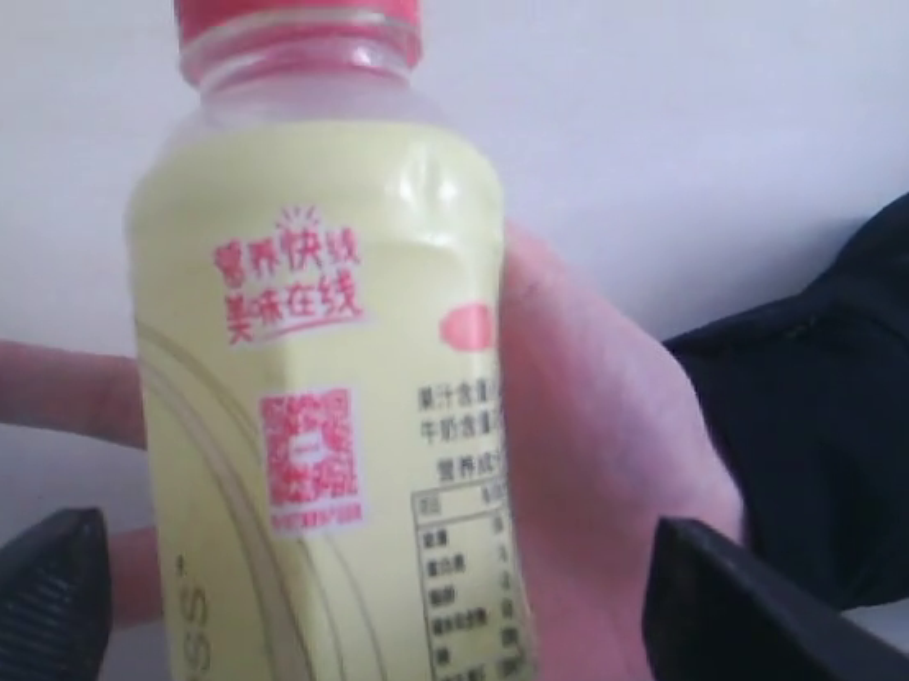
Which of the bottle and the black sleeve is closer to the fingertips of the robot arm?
the bottle
